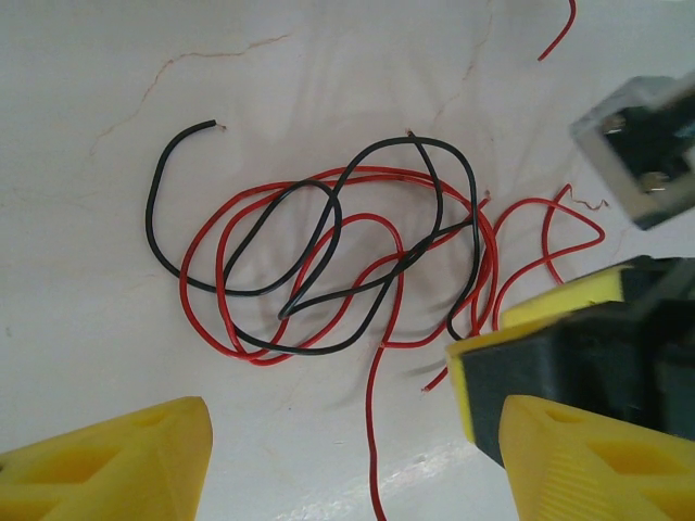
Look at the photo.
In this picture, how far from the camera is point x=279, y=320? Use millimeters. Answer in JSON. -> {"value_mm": 224}
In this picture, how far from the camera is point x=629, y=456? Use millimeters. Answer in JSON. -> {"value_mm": 72}
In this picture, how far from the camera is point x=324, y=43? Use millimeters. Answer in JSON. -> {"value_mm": 251}
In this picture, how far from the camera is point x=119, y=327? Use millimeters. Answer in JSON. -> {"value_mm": 199}
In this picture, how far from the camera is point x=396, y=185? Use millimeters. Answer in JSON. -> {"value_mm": 256}
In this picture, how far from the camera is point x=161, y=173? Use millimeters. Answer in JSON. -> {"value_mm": 212}
